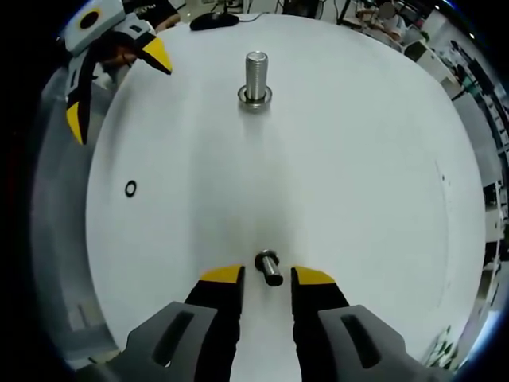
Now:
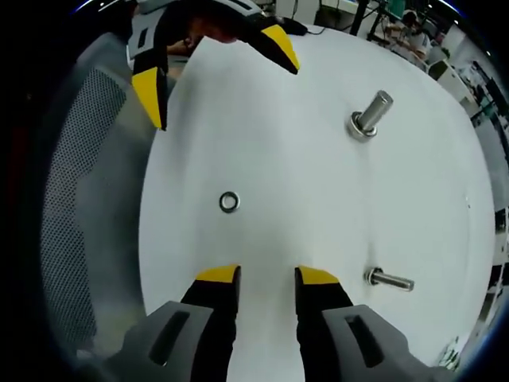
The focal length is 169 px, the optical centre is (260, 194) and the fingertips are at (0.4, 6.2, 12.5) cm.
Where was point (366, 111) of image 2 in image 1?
[247, 81]
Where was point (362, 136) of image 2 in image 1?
[253, 107]
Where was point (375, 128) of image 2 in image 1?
[266, 95]
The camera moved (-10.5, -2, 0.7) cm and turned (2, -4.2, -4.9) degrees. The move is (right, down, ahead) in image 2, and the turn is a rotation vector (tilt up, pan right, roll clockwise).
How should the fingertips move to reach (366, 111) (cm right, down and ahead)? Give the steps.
Match in image 1: (247, 81)
Lens distortion: too large to triangulate
Depth by eye ~ 13.2 cm
Right of the camera ~ 10.7 cm
Down from the camera ~ -8.4 cm
Offset = (right, down, depth) - fingertips = (10.7, -8.4, 13.2) - (0.4, 6.2, 12.5) = (10.3, -14.6, 0.7) cm
Would closing now pinch that exact spot? no
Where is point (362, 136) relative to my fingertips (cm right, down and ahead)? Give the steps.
Match in image 1: (253, 107)
Lens distortion: too large to triangulate
Depth by eye ~ 15.3 cm
Right of the camera ~ 11.1 cm
Down from the camera ~ -6.4 cm
Offset = (right, down, depth) - fingertips = (11.1, -6.4, 15.3) - (0.4, 6.2, 12.5) = (10.7, -12.6, 2.8) cm
Would closing now pinch that exact spot? no
